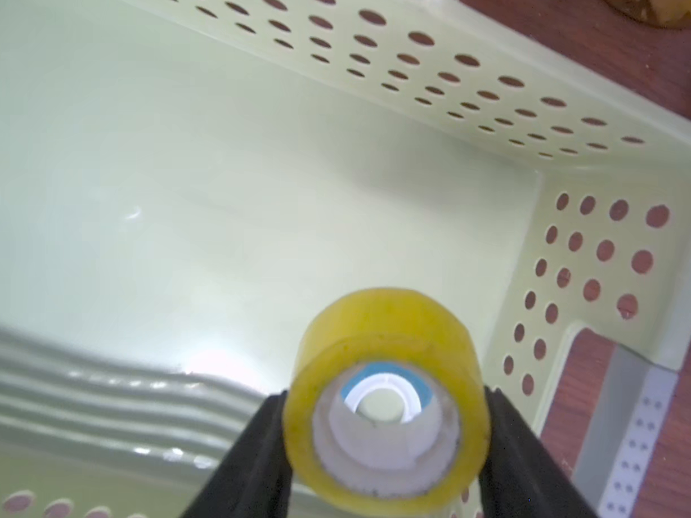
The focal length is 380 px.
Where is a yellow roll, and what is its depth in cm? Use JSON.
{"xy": [391, 471], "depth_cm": 9.6}
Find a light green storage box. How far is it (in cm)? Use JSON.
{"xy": [158, 126], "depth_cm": 17.0}
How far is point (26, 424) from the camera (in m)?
0.169
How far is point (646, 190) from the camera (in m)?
0.135
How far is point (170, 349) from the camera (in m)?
0.177
